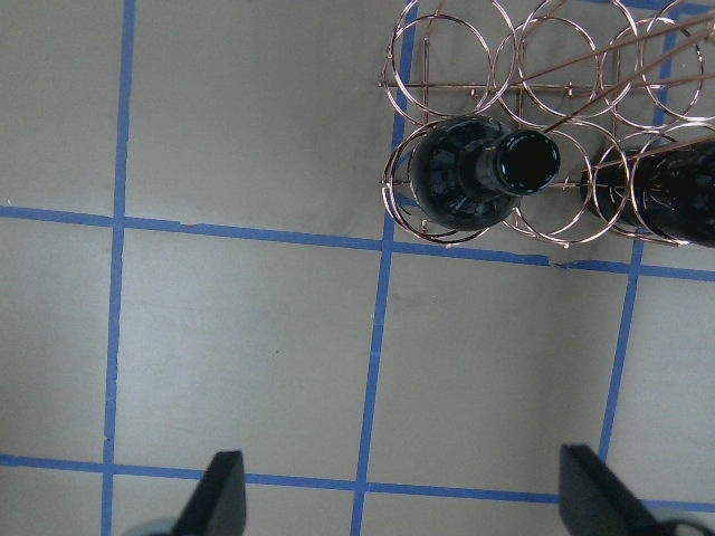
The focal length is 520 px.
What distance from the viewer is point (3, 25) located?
439 mm

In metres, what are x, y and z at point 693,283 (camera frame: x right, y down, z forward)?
(0.317, 0.018, 0.495)

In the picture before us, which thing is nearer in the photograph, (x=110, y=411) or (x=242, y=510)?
(x=242, y=510)

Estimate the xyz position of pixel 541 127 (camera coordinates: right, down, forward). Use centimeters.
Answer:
(16.1, -12.4, 47.0)

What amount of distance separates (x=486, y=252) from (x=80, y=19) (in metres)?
0.412

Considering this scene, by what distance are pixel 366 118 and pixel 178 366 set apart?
28.9 centimetres

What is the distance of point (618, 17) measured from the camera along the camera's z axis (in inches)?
18.11

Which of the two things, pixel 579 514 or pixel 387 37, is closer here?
pixel 579 514

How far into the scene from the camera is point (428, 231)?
0.474 m

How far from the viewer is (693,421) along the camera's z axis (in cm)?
51.4

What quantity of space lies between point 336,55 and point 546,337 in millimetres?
326

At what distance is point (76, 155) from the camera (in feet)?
1.497

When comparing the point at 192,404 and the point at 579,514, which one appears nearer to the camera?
the point at 579,514

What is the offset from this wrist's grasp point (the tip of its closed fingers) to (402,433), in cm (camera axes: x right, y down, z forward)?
(2.7, 10.5, 34.4)

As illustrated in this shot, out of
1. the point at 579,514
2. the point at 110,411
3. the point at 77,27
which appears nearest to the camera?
the point at 579,514

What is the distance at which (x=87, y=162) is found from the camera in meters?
0.457

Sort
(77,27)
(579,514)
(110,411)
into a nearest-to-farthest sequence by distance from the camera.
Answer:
(579,514) → (77,27) → (110,411)

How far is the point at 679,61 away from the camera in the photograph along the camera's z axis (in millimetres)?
468

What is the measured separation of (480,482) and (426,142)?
1.190ft

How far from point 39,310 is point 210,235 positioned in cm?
17.3

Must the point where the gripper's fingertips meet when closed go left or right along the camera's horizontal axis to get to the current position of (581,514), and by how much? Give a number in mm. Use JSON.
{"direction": "right", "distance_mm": 45}

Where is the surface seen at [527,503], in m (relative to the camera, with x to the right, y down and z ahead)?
(0.165, 0.240, 0.518)

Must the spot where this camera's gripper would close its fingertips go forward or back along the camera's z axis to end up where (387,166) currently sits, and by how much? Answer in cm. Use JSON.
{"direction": "forward", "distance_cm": 29.2}

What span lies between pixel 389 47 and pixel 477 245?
19.1 centimetres

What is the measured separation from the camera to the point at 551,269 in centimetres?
48.8

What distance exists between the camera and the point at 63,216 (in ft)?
1.517

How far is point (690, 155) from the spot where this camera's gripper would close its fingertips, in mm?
300
